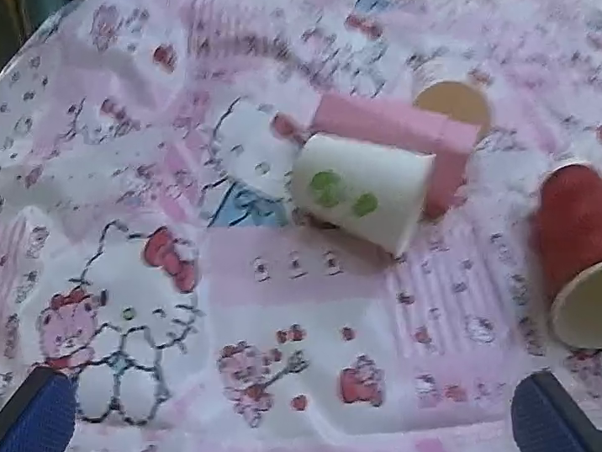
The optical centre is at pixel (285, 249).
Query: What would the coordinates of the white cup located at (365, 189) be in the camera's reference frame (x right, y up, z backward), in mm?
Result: (44, 22, -311)
